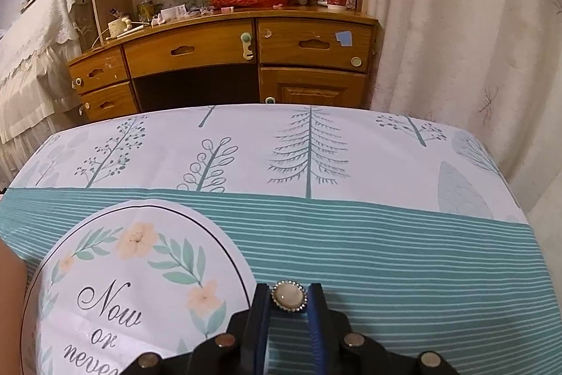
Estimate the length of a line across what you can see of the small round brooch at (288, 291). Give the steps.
True span ≈ 1.7 cm
Endpoints: (288, 280), (288, 312)
Span in pixels = 312 − 280 = 32 px
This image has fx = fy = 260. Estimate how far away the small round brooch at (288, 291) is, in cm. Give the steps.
Distance = focal length × true span ÷ span in pixels = 260 × 1.7 ÷ 32 = 13.8 cm
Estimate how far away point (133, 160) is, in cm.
20.7
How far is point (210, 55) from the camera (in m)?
0.646
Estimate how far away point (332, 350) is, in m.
0.073
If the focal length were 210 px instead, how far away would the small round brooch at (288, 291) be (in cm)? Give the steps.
Distance = focal length × true span ÷ span in pixels = 210 × 1.7 ÷ 32 = 11.2 cm
